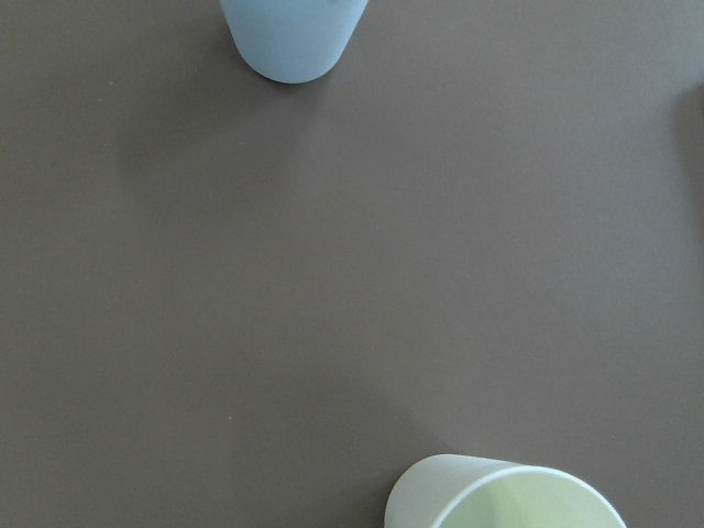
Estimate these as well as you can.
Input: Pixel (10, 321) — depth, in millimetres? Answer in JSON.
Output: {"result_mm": 225}
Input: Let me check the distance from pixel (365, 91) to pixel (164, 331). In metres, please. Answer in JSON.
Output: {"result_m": 0.158}
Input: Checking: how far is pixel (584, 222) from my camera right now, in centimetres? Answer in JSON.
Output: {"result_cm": 27.6}
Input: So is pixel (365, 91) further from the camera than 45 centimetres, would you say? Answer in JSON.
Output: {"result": false}
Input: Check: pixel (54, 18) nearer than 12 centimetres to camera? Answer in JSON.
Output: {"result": false}
